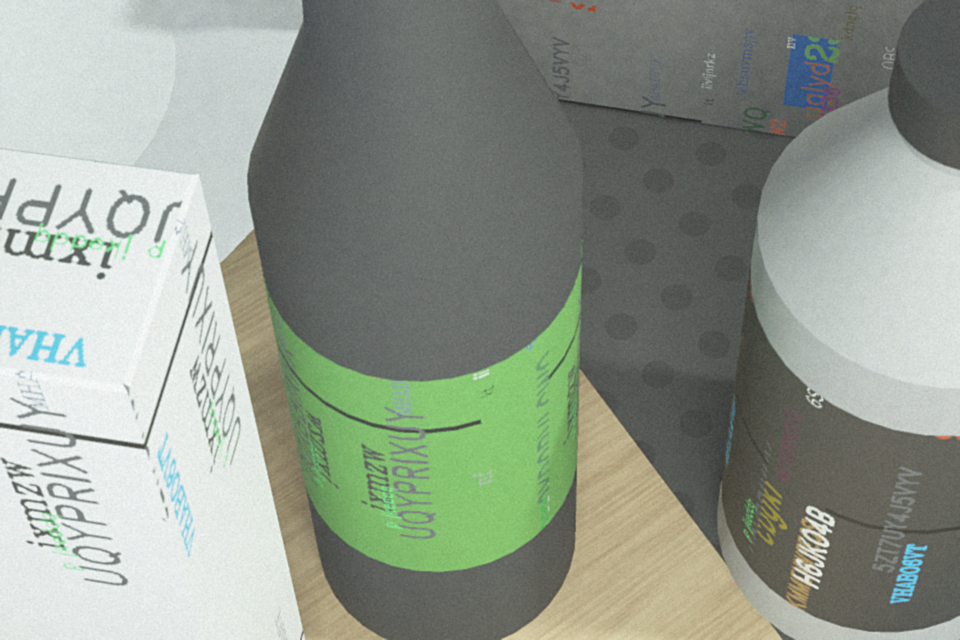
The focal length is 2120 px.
Q: Where along the depth axis is the surface at (909, 613), counting from the camera? [metres] A rough figure will do. Use a full sentence.
A: The estimated depth of the surface at (909, 613) from the camera is 0.45m.
Q: Where along the depth axis is the surface at (490, 216), counting from the camera? [metres] A rough figure will do. Use a full sentence.
A: The estimated depth of the surface at (490, 216) from the camera is 0.35m.
Q: Where along the depth axis is the surface at (184, 153), counting from the camera? [metres] A rough figure will do. Use a full sentence.
A: The estimated depth of the surface at (184, 153) from the camera is 0.54m.
Q: Where along the depth axis is the surface at (82, 111), counting from the camera? [metres] A rough figure will do. Use a full sentence.
A: The estimated depth of the surface at (82, 111) from the camera is 0.56m.
Q: Where along the depth axis is the surface at (887, 378), counting from the camera? [metres] A rough figure will do. Use a full sentence.
A: The estimated depth of the surface at (887, 378) from the camera is 0.38m.
Q: Where along the depth axis is the surface at (269, 490), counting from the camera? [metres] A rough figure will do. Use a full sentence.
A: The estimated depth of the surface at (269, 490) from the camera is 0.40m.
Q: What distance is the surface at (335, 61) from the camera at? [metres] A rough figure will do. Use a full sentence.
A: From the viewpoint of this photo, the surface at (335, 61) is 0.33m away.
Q: The surface at (490, 216) is how far from the surface at (184, 153)? [metres] A rough figure will do. Use a full sentence.
A: The distance of the surface at (184, 153) from the surface at (490, 216) is about 0.21m.
